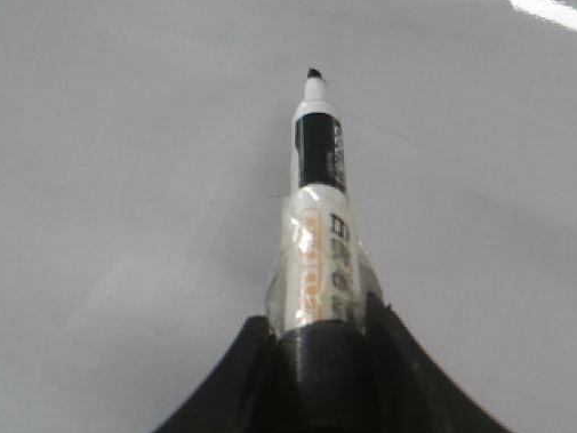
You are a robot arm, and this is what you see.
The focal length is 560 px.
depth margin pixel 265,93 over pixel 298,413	5.4 in.
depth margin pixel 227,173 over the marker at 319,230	4.0 in.
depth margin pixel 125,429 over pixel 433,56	3.1 in.
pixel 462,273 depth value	8.4 in.
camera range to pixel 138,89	9.0 in.
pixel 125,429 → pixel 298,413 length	9.2 in.
